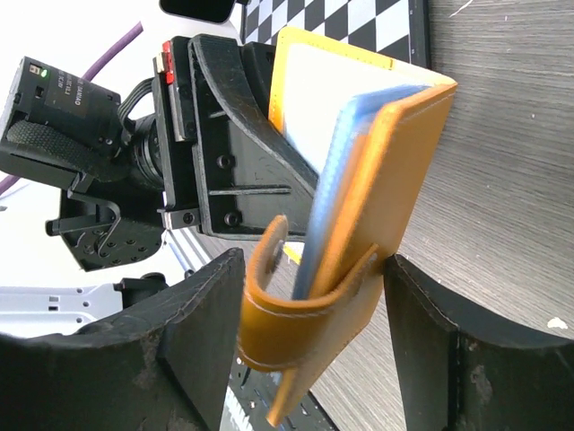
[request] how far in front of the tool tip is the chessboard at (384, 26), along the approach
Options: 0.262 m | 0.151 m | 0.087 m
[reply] 0.262 m
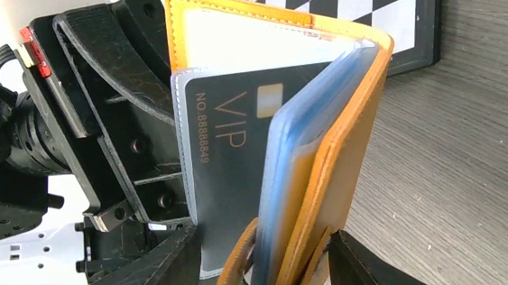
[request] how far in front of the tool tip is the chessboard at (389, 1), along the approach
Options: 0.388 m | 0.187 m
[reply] 0.187 m
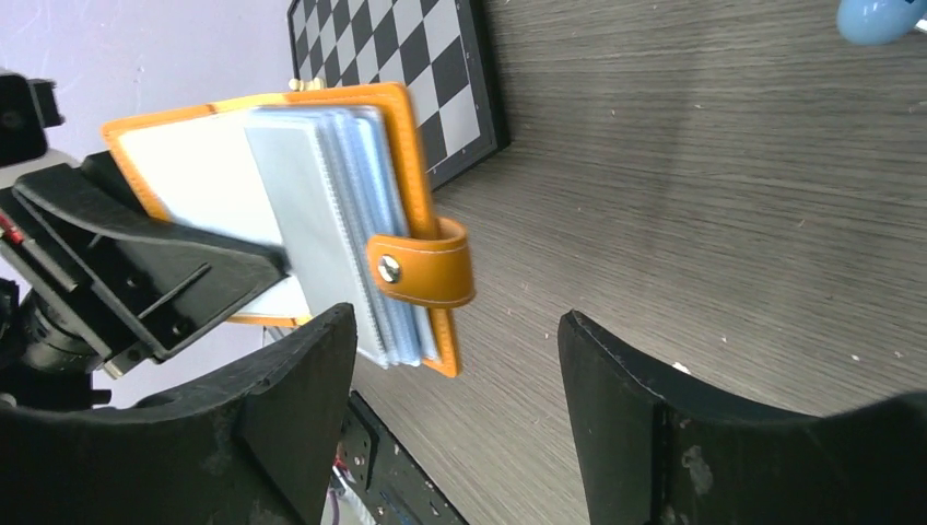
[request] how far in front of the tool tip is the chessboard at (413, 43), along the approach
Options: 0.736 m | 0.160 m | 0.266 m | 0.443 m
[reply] 0.266 m
